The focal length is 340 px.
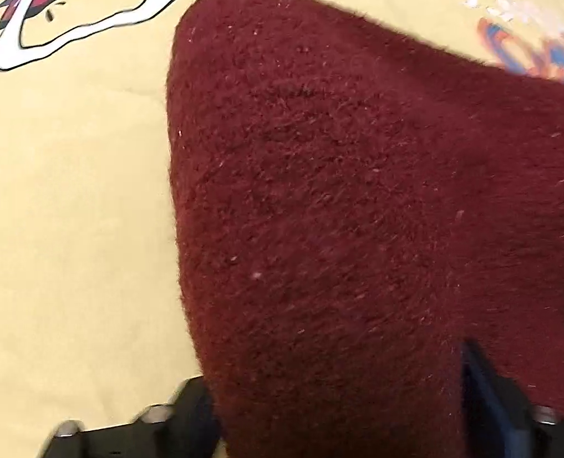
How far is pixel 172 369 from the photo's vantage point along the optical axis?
148mm

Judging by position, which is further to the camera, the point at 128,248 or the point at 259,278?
the point at 128,248

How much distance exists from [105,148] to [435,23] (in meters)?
0.296

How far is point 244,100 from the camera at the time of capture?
0.085 meters

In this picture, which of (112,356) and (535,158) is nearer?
(535,158)

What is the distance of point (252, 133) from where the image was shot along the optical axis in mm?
82

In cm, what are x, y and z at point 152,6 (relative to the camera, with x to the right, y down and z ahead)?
(-13.3, -20.9, 25.8)

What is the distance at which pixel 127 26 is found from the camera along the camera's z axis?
246 millimetres

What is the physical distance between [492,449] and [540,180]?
0.373ft

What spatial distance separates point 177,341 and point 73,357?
0.063 metres

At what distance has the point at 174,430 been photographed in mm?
68

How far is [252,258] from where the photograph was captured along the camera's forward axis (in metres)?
0.075

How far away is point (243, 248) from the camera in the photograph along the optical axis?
7.6 cm

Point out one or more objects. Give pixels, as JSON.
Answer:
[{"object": "yellow printed cloth", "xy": [39, 213]}, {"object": "maroon knitted garment", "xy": [372, 213]}]

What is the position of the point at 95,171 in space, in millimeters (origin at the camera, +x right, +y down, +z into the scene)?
(-118, -37, 189)

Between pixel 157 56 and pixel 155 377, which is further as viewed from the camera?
pixel 157 56

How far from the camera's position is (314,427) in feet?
0.213

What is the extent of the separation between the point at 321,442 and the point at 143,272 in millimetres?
131
